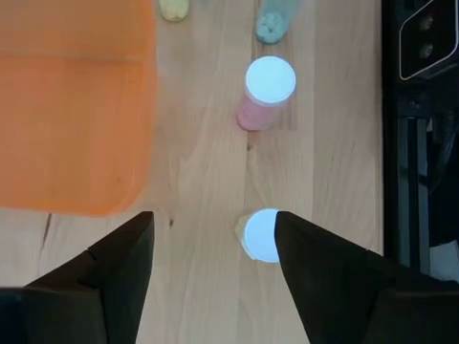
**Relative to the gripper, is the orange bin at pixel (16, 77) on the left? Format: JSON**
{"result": true}

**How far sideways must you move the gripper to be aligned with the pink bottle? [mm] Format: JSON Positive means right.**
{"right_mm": 35}

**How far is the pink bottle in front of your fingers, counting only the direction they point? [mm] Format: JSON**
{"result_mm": 76}

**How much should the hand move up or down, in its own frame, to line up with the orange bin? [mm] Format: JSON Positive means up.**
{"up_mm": 45}

